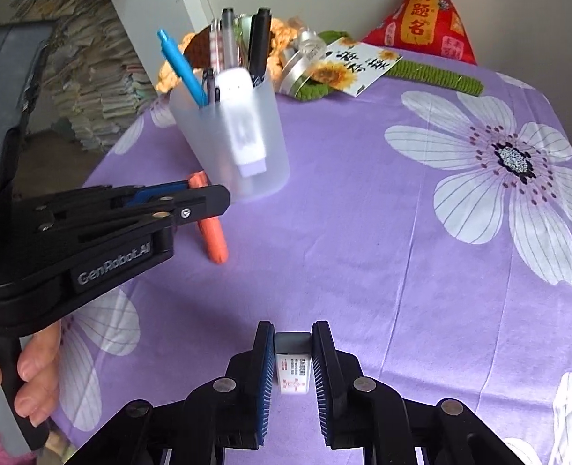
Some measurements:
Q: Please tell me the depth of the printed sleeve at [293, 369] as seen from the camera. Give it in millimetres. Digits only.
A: 120
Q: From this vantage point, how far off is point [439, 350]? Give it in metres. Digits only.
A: 0.145
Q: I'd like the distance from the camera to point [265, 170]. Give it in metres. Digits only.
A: 0.209
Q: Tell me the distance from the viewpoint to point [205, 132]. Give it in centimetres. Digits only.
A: 16.9
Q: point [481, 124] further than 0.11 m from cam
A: Yes.
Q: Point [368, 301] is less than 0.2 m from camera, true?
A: Yes.
